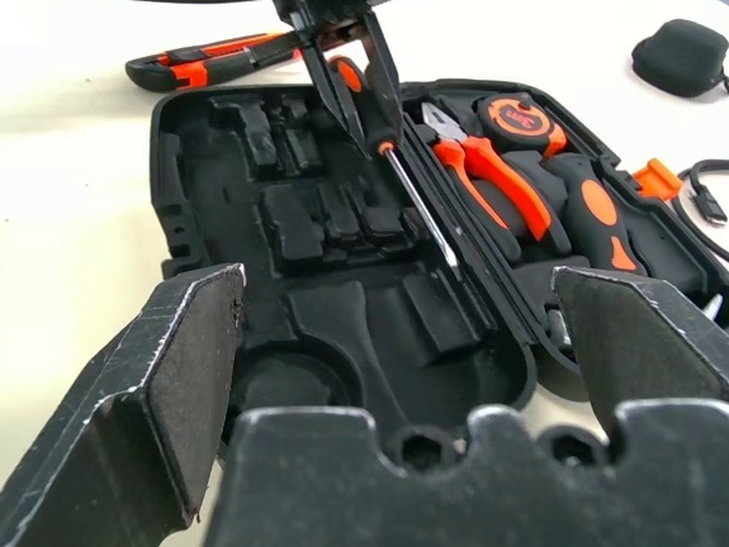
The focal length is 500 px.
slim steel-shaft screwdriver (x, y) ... x=403, y=172
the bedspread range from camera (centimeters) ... can't see any bedspread
